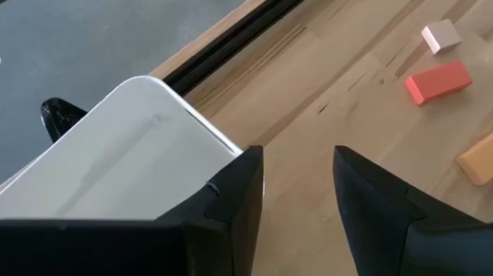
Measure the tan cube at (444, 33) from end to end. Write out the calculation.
True size ≈ 3.3 cm
Edges: (427, 44), (454, 28)
Size in the image = √((454 − 427)² + (44 − 28)²) = 31 px
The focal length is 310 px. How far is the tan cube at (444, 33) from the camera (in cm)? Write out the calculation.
Depth = focal length × true size ÷ size in the image = 310 × 3.3 ÷ 31 = 33.0 cm
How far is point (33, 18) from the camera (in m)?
1.33
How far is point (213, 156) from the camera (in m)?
0.30
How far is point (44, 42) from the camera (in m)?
1.29
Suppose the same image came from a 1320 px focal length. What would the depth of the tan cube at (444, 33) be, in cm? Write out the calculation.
Depth = focal length × true size ÷ size in the image = 1320 × 3.3 ÷ 31 = 140.5 cm
